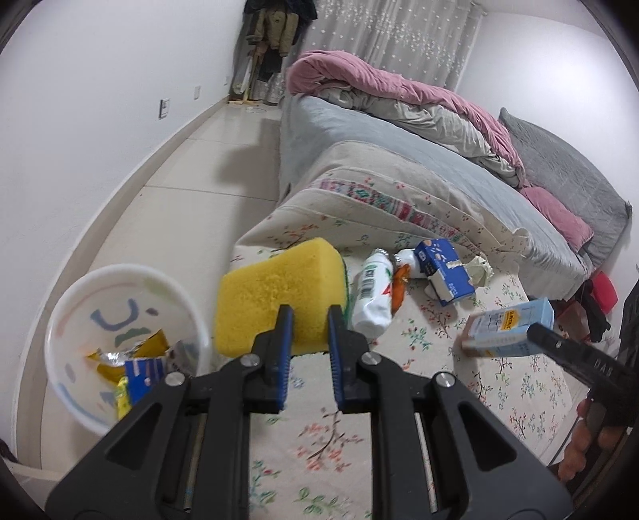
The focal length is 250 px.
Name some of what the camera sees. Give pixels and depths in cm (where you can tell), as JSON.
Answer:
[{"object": "carton", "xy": [511, 327], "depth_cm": 18.6}, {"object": "bed", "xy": [379, 140], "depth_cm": 33.6}, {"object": "white bin", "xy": [99, 303]}, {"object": "yellow sponge", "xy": [275, 292], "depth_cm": 12.9}]

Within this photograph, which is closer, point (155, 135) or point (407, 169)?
point (407, 169)

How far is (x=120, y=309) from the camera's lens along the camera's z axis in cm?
24.3

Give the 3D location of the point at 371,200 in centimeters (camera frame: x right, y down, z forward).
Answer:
(7.5, -6.3, 28.8)

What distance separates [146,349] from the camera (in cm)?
26.8

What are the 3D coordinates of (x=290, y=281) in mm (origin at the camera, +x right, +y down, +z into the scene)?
(-10, 15, 128)

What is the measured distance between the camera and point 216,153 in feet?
3.784

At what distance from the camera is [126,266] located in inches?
8.62

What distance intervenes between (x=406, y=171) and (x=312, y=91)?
2.348ft

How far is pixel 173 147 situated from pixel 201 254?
0.772m

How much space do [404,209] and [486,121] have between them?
5.077ft

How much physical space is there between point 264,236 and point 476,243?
378 mm

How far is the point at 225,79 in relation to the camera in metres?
1.729

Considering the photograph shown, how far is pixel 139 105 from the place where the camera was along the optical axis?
60.2cm

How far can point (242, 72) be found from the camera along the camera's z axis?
1964 millimetres

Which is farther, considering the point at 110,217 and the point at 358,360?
the point at 110,217

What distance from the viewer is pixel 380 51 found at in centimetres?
196.6

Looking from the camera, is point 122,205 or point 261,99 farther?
point 261,99
